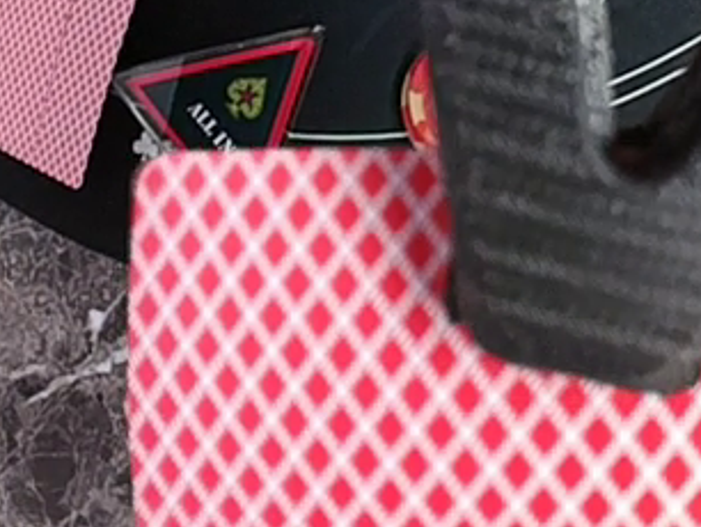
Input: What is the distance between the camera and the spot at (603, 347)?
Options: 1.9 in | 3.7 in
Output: 1.9 in
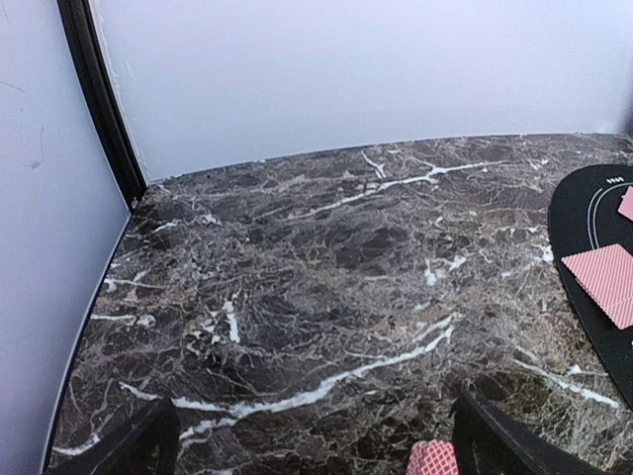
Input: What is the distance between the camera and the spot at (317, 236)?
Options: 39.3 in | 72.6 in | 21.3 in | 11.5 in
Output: 11.5 in
